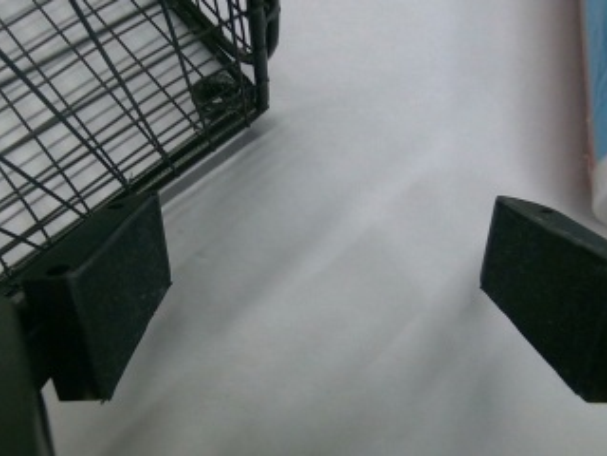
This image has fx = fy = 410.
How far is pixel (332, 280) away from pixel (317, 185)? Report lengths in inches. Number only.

1.1

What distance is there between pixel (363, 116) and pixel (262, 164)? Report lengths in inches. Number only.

1.4

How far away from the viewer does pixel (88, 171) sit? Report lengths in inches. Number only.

5.1

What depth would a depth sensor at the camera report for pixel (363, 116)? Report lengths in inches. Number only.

5.2

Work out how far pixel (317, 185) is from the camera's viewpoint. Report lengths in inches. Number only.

4.9

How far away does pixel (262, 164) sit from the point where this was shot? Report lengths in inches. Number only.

5.0

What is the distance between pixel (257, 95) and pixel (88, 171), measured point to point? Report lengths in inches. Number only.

2.3

